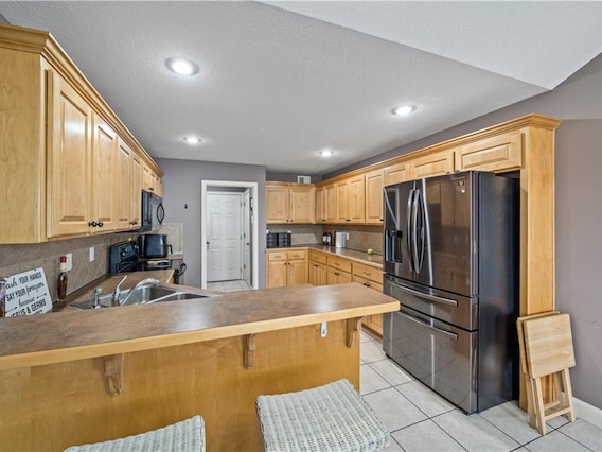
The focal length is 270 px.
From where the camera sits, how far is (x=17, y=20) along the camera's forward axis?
129 cm

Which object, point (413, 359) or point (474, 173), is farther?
point (413, 359)

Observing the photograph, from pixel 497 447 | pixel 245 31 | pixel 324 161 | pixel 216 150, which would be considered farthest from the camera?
pixel 324 161

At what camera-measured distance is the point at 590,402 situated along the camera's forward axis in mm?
2006

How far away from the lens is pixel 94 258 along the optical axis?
2360 mm

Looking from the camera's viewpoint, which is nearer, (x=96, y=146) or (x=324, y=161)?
(x=96, y=146)

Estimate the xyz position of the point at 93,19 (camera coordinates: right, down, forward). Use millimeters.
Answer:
(-1059, -1050, 1300)

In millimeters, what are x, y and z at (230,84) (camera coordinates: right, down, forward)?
(-533, -1058, 1960)

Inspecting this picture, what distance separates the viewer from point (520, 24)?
4.85 feet

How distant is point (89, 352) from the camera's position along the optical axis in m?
0.80

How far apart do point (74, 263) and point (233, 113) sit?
184 cm

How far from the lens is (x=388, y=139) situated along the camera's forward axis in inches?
136

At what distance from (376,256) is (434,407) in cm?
224

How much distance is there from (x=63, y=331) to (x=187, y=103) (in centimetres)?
200

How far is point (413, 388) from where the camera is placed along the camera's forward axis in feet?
7.77

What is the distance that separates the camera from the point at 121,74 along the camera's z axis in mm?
1784

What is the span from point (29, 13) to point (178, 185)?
3.21 metres

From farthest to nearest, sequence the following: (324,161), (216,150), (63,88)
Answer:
(324,161) > (216,150) > (63,88)

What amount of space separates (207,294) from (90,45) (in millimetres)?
1698

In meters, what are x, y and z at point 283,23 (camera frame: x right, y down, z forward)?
(-0.10, -1.06, 1.39)

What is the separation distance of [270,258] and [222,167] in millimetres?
1886

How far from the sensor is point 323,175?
594 centimetres

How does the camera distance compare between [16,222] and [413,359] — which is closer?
[16,222]
